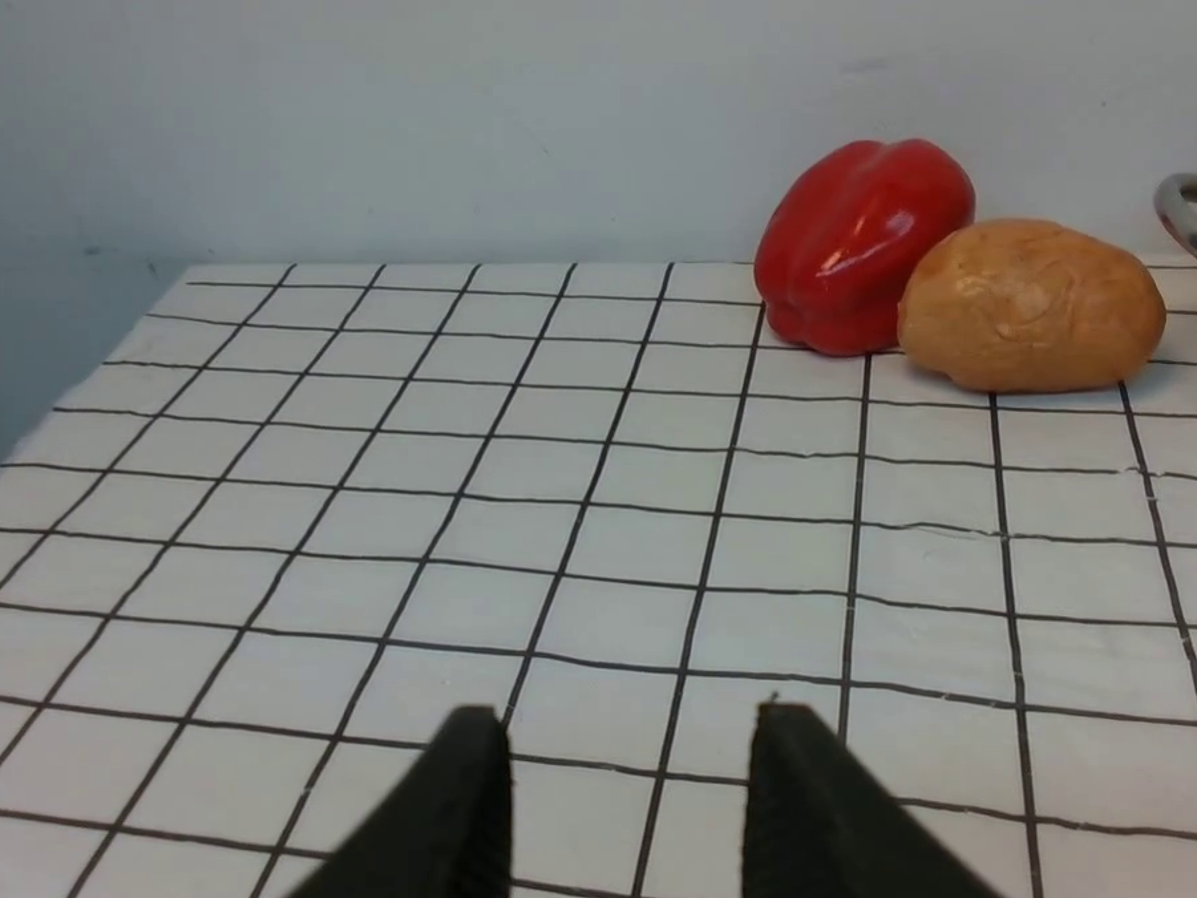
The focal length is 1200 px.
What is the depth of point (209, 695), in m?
0.348
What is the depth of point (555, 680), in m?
0.346
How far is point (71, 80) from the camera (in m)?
0.561
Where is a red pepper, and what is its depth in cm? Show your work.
Pixel: (880, 201)
Opposite edges: (795, 342), (920, 139)
Size in the image = sqrt((920 - 795)**2 + (342 - 139)**2) = 238 px
True size ~ 9.3 cm
Distance = focal length * true size / size in the image = 1200 * 9.3 / 238 = 46.9 cm
